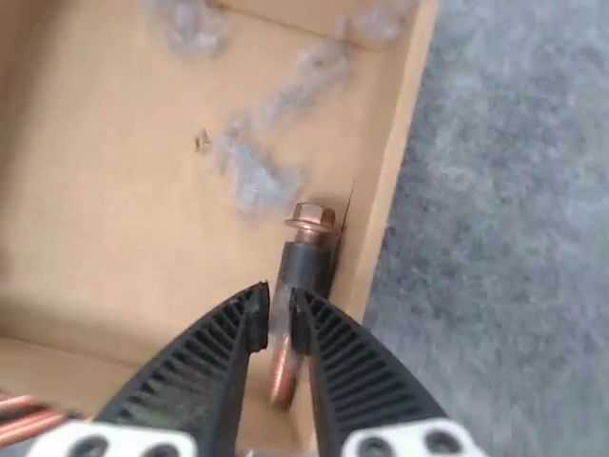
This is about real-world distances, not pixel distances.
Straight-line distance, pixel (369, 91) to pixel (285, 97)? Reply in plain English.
0.042 metres or so.
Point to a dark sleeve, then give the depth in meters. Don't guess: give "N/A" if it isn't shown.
(304, 268), 0.186 metres
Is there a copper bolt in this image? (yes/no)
yes
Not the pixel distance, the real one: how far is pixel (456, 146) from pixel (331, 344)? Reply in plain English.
Roughly 0.153 metres in a straight line.
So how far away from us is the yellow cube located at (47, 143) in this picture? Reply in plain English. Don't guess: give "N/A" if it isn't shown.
N/A
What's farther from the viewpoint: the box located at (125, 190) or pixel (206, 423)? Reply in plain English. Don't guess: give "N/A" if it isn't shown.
The box located at (125, 190) lies farther out.
